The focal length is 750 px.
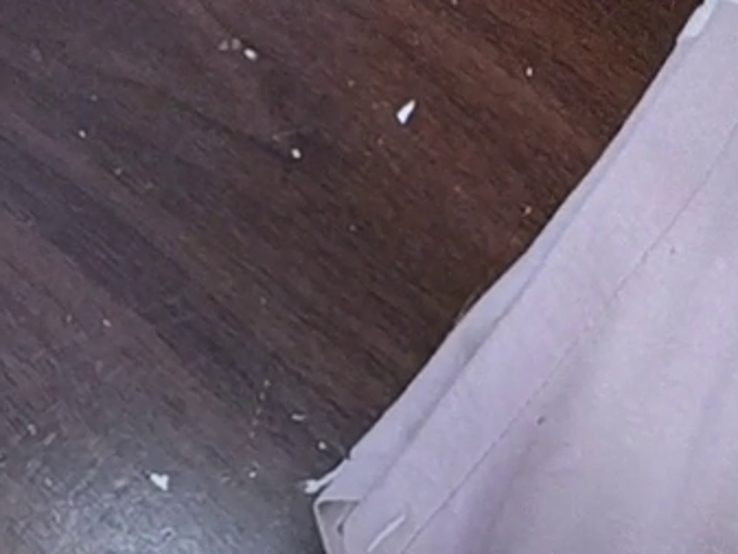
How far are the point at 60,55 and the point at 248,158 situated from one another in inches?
2.16

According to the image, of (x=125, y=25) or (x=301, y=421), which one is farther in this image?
(x=125, y=25)

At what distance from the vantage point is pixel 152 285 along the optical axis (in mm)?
136

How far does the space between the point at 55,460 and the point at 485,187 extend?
0.10 m

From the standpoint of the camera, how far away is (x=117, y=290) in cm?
13.7

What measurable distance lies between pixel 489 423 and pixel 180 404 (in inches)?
2.16

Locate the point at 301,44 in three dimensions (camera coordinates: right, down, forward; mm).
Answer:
(-12, -45, 139)

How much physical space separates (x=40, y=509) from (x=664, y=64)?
0.476 ft

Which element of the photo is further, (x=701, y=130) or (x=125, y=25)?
(x=125, y=25)

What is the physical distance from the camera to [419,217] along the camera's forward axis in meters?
0.13

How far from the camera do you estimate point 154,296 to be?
5.33 inches

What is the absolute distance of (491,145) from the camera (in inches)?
5.05

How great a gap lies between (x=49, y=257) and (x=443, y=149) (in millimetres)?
81

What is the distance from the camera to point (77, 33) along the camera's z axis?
15.1 centimetres

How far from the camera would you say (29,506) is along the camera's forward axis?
0.13m

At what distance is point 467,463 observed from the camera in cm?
12.2

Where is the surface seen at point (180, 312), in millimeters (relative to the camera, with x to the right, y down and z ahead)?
(-34, 6, 134)

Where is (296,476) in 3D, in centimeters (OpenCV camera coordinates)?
(-1.2, 3.4, 12.3)

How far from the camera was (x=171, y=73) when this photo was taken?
0.14 metres

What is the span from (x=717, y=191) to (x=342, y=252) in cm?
6.7
